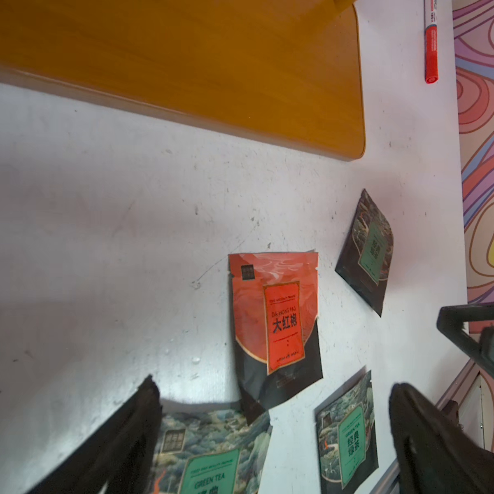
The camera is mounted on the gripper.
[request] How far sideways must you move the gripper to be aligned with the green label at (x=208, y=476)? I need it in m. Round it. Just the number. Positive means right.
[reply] -0.03
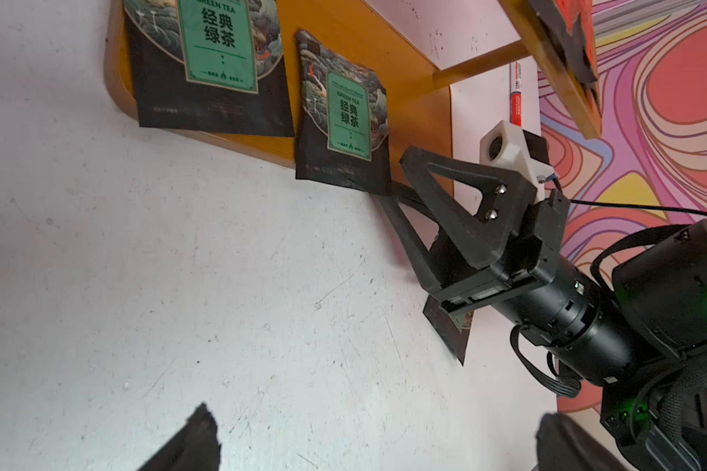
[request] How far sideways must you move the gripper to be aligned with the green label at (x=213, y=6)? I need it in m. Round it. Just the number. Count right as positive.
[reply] -0.08
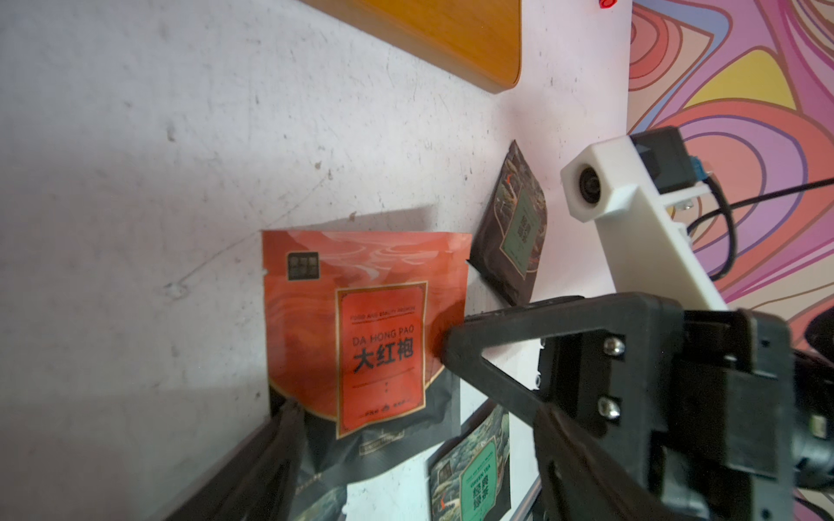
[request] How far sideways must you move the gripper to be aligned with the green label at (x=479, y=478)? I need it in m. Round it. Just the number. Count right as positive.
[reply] 0.04
